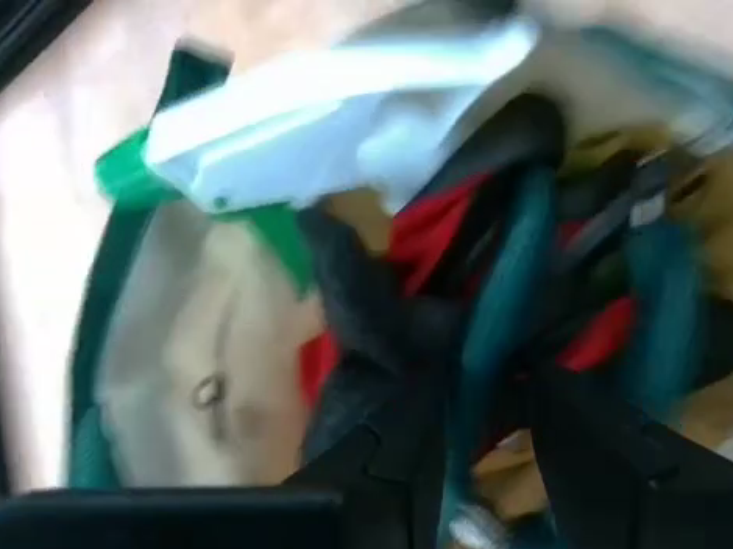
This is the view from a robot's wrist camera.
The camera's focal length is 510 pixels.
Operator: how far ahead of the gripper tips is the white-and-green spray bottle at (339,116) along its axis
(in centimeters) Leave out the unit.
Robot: 1.4
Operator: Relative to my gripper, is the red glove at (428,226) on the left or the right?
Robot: left
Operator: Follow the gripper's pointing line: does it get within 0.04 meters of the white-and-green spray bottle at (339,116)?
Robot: Nope
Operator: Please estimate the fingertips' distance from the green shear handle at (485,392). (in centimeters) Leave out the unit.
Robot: 0.4
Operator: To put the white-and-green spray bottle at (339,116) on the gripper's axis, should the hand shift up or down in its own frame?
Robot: up
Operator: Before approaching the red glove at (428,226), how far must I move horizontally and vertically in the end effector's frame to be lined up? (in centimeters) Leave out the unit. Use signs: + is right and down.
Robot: -1.2, -2.7
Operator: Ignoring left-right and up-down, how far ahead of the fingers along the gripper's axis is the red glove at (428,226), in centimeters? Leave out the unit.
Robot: 2.3
